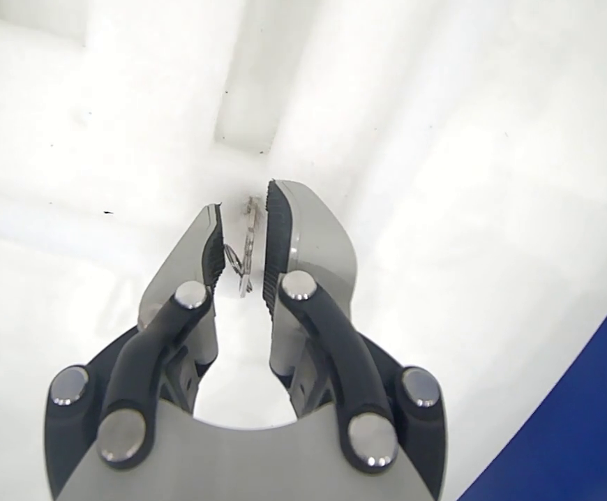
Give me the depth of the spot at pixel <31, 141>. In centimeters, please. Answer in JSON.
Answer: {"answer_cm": 12.2}
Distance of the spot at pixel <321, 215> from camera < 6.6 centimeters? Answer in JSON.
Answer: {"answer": false}
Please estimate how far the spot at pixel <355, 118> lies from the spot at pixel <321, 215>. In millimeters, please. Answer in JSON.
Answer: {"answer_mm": 49}
